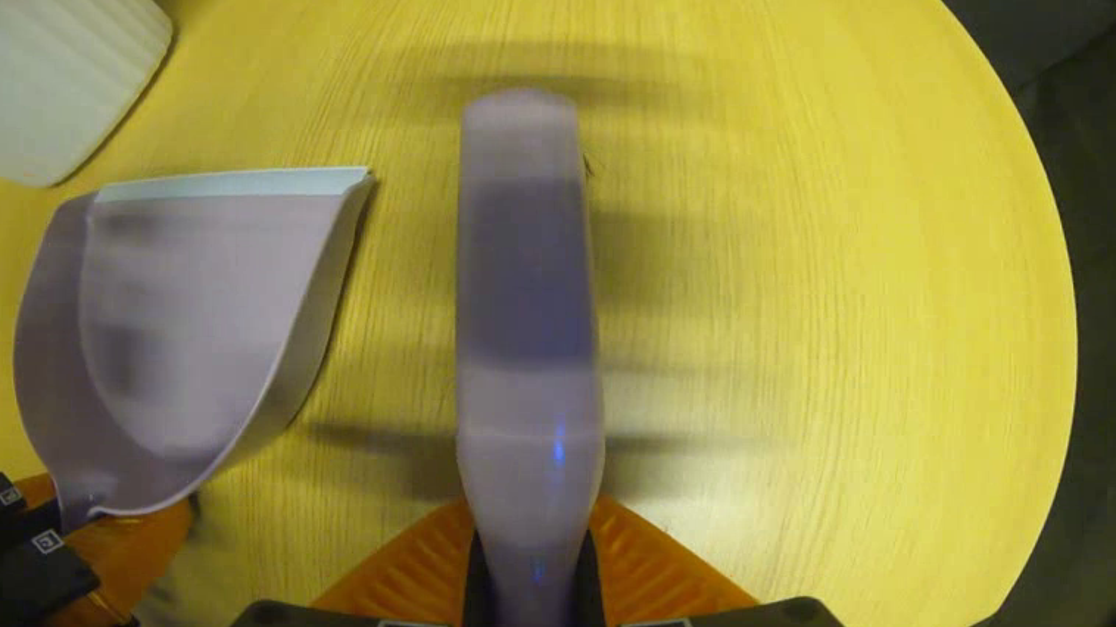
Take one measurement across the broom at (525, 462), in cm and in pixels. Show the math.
Real span ≈ 3.3 cm
Endpoints: (458, 464), (602, 461)
Span in the image = √((602 - 458)² + (464 - 461)²) = 144 px
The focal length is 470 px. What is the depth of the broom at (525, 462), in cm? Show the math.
Distance = focal length · real span / span in the image = 470 · 3.3 / 144 = 10.8 cm
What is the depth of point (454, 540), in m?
0.112
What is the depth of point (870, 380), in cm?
15.2
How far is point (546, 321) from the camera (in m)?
0.104
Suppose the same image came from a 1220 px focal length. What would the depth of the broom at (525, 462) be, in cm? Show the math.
Distance = focal length · real span / span in the image = 1220 · 3.3 / 144 = 28.0 cm
